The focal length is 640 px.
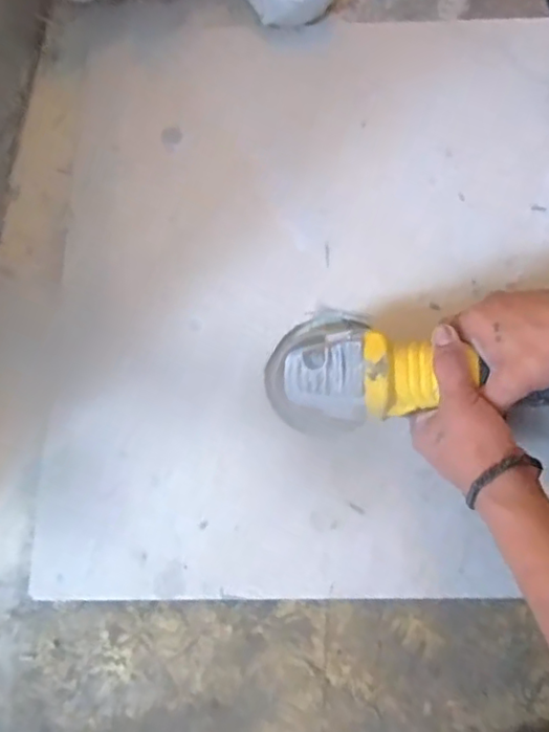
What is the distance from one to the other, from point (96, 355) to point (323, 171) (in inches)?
11.34

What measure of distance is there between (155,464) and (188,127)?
350mm

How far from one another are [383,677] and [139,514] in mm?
247

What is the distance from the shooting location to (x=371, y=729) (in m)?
0.533

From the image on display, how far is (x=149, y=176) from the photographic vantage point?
2.144ft

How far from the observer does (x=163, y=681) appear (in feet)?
1.817

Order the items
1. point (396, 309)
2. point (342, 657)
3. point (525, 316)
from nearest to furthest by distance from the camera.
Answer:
point (525, 316) < point (342, 657) < point (396, 309)

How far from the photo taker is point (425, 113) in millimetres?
645

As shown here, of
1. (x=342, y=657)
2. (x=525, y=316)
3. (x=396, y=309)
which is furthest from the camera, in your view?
(x=396, y=309)

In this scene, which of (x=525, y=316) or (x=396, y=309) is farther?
(x=396, y=309)

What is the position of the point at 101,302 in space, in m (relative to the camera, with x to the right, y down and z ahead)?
(-0.170, -0.066, 0.635)

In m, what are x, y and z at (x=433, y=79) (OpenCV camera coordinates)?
(0.170, -0.307, 0.651)

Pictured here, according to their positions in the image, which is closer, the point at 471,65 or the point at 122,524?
the point at 122,524

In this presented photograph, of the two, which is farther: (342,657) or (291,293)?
(291,293)

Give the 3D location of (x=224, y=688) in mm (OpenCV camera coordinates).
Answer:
(-39, 264, 548)

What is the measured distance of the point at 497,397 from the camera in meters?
0.464

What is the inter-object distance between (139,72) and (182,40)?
61mm

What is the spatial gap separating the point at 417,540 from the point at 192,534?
0.642 ft

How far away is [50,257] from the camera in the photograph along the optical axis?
2.129ft

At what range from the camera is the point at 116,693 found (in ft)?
1.817

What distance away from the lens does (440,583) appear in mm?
546

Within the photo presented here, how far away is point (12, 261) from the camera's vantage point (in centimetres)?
65.2

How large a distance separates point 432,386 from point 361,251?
0.186 meters
